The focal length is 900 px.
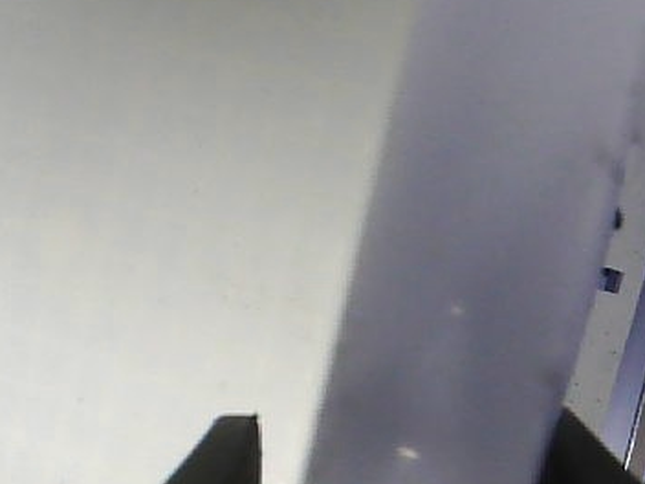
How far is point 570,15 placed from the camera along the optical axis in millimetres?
70

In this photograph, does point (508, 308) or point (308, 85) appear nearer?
point (508, 308)

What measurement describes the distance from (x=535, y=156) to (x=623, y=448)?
0.22 m

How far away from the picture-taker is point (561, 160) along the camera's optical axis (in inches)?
2.83

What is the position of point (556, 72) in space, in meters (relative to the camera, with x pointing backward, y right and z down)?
(-0.071, 0.019, -0.013)

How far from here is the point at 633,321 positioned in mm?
260

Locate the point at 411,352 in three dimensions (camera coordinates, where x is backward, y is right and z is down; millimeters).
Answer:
(-77, 8, 9)

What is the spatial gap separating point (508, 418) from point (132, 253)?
0.813ft

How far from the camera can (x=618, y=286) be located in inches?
10.13

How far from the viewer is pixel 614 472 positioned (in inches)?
4.13

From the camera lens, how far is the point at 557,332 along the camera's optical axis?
0.07 meters

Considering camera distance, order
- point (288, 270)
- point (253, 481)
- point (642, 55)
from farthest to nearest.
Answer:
point (288, 270), point (253, 481), point (642, 55)

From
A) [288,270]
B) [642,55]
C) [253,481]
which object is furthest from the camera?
[288,270]

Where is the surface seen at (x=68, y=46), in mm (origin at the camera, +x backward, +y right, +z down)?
(-327, -88, -68)

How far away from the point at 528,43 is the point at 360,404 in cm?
3.3

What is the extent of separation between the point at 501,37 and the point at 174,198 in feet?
0.80

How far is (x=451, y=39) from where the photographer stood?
0.07m

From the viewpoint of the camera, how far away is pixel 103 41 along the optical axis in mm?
322

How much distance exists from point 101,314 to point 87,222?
0.106ft

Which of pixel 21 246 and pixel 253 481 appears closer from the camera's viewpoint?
pixel 253 481

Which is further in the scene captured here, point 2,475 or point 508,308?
point 2,475

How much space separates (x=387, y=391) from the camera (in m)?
0.08
